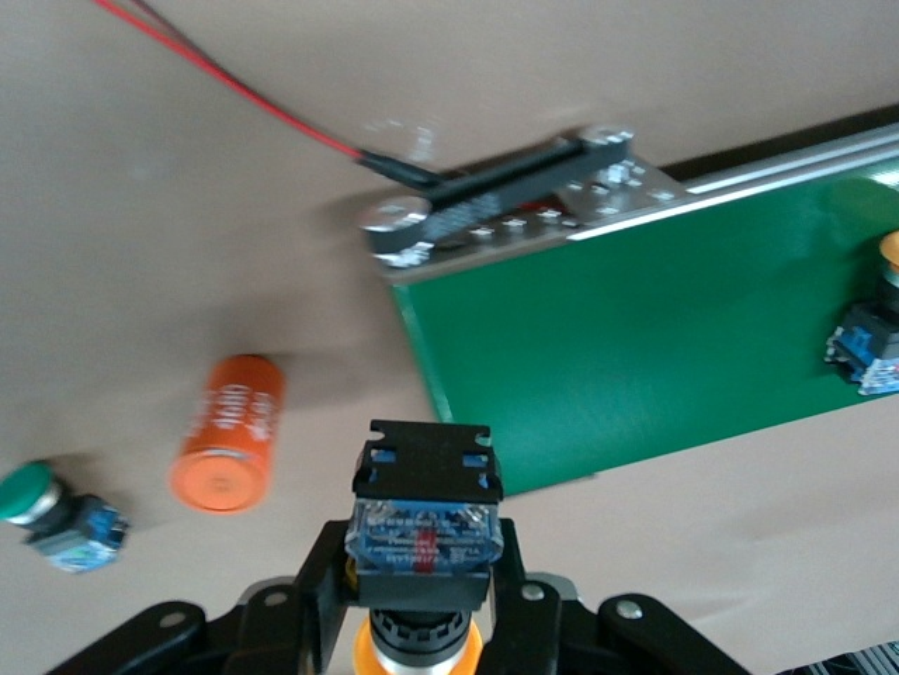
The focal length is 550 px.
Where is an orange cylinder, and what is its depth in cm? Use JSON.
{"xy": [222, 464], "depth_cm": 25.8}
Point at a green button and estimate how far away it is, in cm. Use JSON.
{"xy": [25, 484], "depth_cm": 32.5}
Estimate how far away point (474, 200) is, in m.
0.22
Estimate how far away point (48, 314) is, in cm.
28.4
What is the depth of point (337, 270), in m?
0.29
